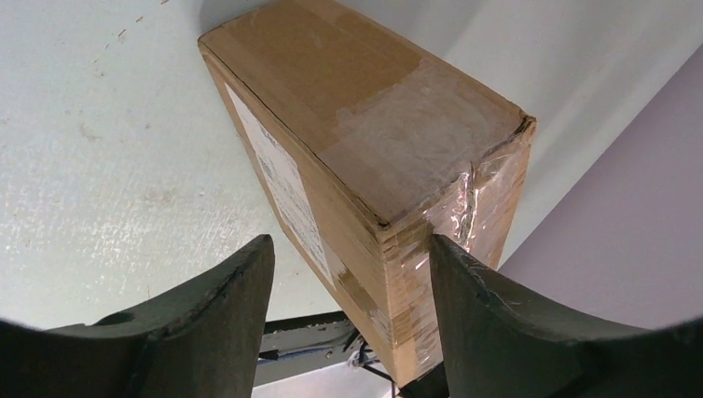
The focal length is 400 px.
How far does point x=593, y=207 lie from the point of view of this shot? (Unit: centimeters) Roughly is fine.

Roughly 76 centimeters

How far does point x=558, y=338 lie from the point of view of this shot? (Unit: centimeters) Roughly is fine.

Roughly 5 centimeters

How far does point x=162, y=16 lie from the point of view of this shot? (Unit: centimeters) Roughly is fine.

Roughly 20 centimeters

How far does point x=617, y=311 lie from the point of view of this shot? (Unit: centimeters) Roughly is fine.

Roughly 72 centimeters

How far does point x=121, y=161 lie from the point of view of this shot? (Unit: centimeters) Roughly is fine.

Roughly 24 centimeters

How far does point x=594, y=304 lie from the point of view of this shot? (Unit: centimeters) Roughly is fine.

Roughly 75 centimeters

